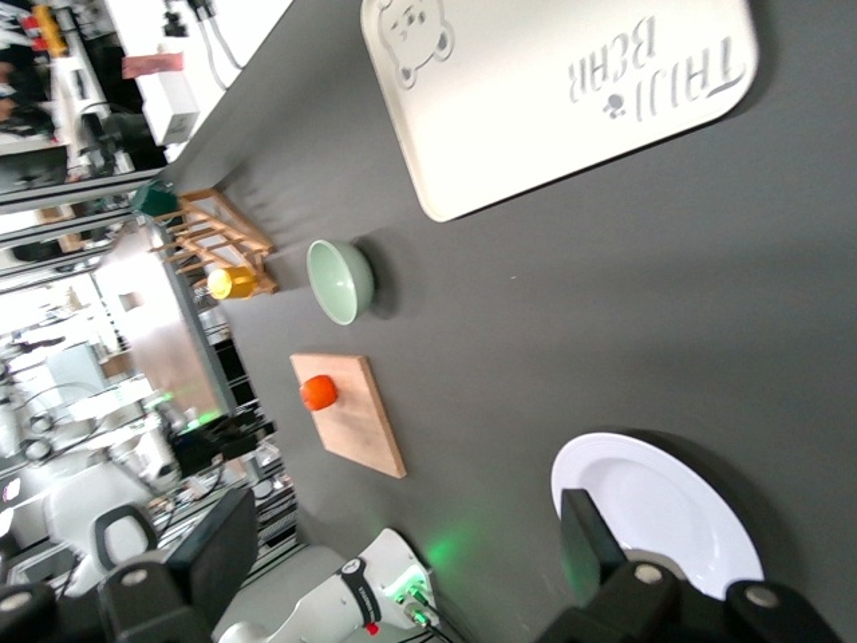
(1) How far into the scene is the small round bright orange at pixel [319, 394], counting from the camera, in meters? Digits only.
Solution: 1.035
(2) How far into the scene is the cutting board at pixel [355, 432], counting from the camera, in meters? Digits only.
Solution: 1.044
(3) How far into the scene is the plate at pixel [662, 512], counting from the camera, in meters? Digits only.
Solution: 0.521
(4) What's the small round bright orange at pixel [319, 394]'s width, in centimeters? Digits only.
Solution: 6.9
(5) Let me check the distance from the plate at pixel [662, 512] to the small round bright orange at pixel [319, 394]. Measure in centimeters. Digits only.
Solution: 69.1
